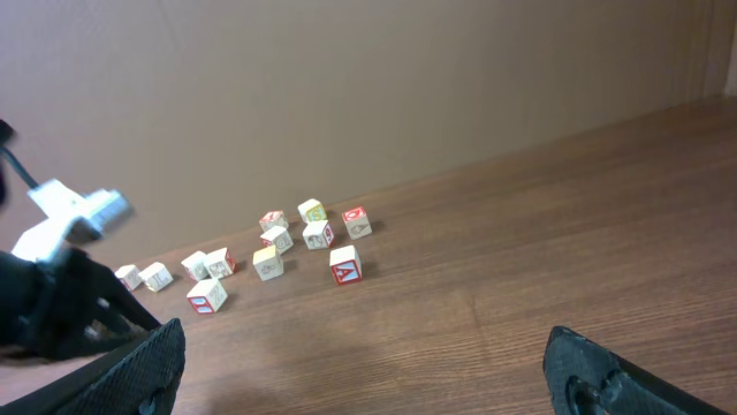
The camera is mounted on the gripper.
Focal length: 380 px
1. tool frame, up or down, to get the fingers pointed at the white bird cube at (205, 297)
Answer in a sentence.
The gripper should go down.
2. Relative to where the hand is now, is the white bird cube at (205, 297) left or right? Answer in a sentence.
Pretty sure it's left.
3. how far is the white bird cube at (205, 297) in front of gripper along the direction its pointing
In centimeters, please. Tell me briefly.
28.8 cm in the pointing direction.
